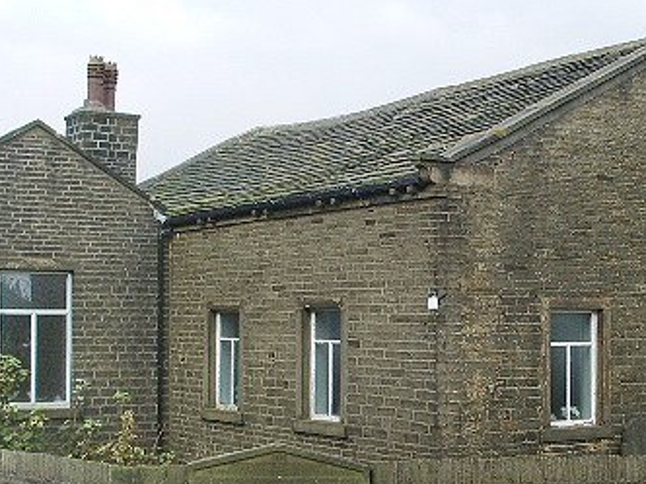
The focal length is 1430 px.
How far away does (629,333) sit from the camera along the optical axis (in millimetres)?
19812

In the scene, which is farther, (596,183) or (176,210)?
(176,210)

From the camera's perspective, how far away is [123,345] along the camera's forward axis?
80.3ft

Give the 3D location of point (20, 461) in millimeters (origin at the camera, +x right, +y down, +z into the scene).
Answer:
(-3881, 2824, 18473)

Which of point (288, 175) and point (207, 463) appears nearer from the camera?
point (207, 463)

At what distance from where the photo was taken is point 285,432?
2141 centimetres

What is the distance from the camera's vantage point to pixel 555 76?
21448 millimetres

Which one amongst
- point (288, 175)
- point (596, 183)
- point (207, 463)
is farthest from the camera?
point (288, 175)

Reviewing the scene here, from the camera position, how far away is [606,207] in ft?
64.6

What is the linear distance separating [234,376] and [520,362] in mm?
6123

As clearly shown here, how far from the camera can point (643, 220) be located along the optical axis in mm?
20088

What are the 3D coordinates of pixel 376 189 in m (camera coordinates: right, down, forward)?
(0.72, -0.70, 19.19)

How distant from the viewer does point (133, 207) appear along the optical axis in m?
24.7

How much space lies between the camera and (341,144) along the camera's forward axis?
2380cm

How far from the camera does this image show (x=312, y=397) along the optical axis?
69.3 ft

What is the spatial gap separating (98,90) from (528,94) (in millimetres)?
8700

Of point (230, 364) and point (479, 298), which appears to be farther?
point (230, 364)

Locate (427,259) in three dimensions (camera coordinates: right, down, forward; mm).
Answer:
(1346, 226, 18497)

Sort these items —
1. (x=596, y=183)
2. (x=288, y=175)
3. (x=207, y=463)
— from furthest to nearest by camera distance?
1. (x=288, y=175)
2. (x=596, y=183)
3. (x=207, y=463)

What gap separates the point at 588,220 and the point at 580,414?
8.82 feet

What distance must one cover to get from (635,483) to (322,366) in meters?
5.18

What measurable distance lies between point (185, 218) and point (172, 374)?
107 inches

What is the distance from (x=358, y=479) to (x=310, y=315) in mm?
4808
